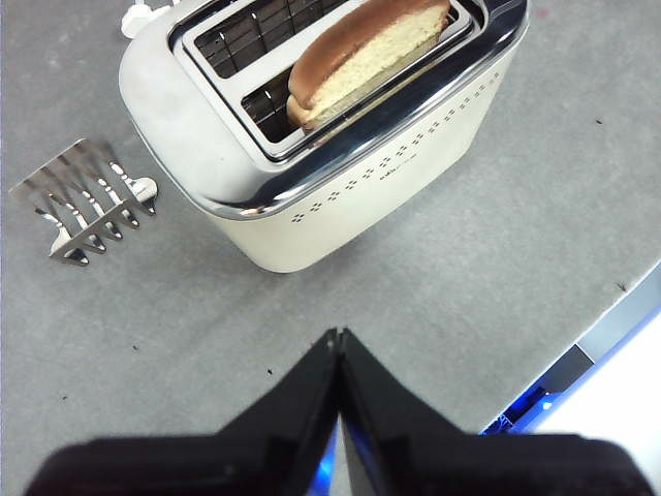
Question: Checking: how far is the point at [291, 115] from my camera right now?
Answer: 263 millimetres

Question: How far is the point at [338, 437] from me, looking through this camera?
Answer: 394 millimetres

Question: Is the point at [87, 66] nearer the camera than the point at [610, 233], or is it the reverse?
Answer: the point at [610, 233]

